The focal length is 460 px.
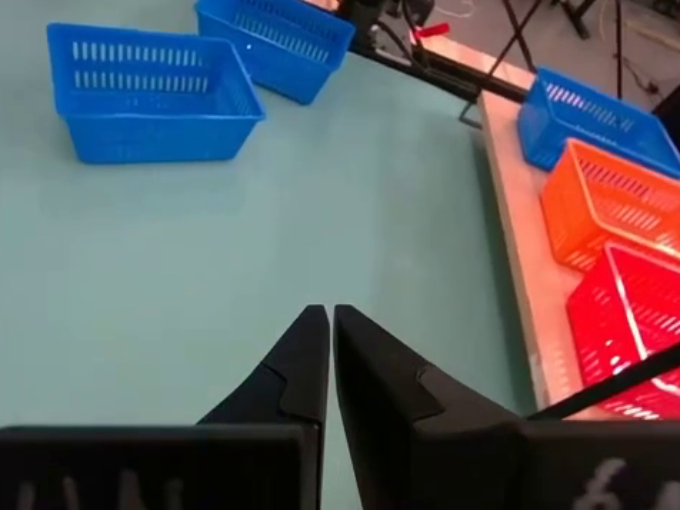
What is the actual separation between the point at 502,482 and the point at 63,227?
1.102ft

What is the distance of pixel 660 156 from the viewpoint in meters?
0.503

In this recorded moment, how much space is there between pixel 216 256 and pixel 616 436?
32.1cm

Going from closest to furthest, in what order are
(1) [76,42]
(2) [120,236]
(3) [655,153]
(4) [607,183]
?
(2) [120,236] < (1) [76,42] < (4) [607,183] < (3) [655,153]

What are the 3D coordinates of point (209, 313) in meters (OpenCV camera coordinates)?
(-0.088, 0.039, 0.307)

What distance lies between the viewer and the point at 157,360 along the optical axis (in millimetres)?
275

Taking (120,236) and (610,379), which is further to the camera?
(120,236)

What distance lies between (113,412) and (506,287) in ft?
1.108

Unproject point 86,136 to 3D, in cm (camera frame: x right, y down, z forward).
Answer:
(-18.1, -8.5, 31.5)

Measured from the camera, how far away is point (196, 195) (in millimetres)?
365

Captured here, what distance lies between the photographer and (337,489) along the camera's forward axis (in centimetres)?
27.0

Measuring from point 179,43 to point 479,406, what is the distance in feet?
1.397

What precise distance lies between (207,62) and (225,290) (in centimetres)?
22.9

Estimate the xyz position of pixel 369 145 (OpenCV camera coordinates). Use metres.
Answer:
(0.029, -0.115, 0.493)

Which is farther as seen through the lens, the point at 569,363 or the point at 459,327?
the point at 459,327

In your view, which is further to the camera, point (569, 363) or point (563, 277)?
point (563, 277)

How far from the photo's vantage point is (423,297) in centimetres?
39.0

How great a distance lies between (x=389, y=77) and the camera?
59.6cm

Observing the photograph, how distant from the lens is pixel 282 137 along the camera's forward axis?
0.447m

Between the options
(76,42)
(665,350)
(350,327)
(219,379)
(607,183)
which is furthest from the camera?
(607,183)

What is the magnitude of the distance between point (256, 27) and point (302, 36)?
0.055 meters

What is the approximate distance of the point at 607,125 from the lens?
0.553m

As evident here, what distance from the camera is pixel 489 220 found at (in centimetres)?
48.9
